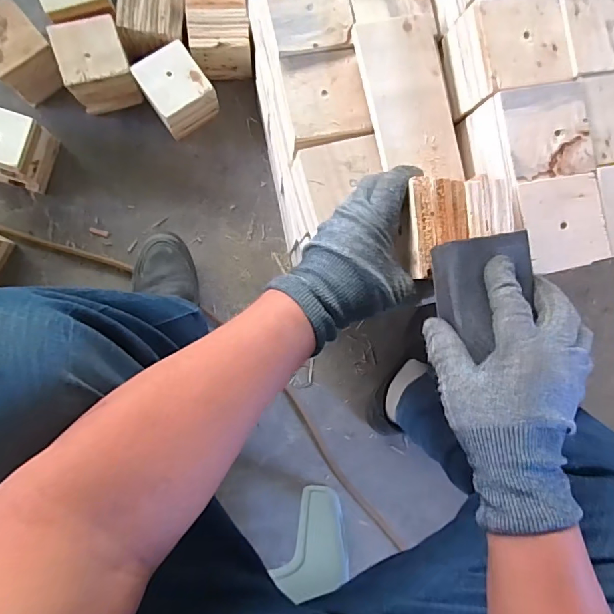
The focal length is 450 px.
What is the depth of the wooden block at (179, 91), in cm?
71.9
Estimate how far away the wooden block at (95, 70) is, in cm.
70.4
